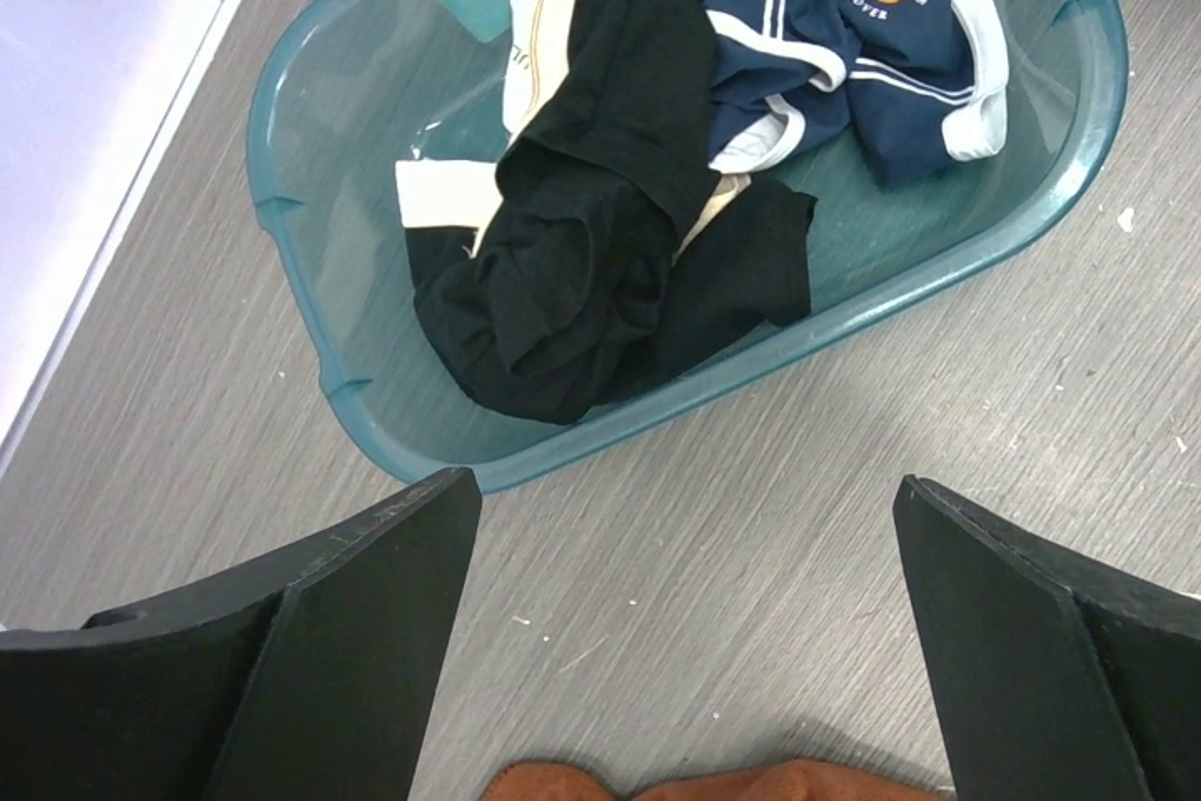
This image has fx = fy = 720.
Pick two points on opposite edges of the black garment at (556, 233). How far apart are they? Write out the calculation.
Physical size ≈ 15.5 cm
Opposite edges: (417, 314), (706, 148)
Size in the image = √((706 - 417)² + (314 - 148)²) = 333 px
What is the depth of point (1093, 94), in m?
0.259
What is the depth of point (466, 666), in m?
0.412
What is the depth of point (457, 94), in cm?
39.6
